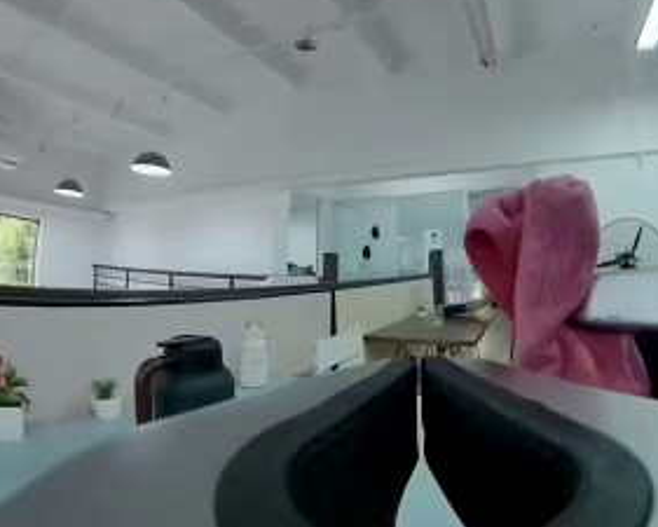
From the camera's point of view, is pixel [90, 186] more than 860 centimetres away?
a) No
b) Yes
a
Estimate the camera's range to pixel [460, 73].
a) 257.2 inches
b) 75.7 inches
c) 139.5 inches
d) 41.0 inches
c
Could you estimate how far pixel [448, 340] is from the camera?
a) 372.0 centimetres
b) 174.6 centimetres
b
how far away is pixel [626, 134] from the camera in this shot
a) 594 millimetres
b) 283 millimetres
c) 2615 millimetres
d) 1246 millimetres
c
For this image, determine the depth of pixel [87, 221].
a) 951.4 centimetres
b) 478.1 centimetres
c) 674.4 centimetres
c
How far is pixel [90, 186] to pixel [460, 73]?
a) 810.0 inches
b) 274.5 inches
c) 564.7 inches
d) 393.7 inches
b
